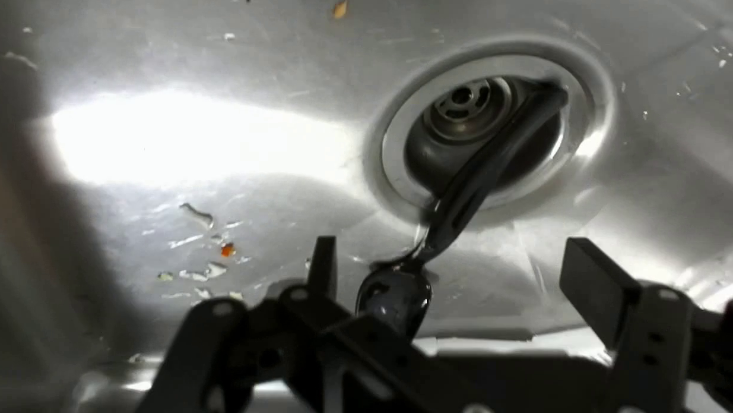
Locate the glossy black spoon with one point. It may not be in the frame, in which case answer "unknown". column 455, row 212
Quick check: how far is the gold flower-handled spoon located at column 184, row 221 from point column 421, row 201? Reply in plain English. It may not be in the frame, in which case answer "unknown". unknown
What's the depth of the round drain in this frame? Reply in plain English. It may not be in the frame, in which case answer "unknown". The range from the camera to the round drain is 0.214 m.
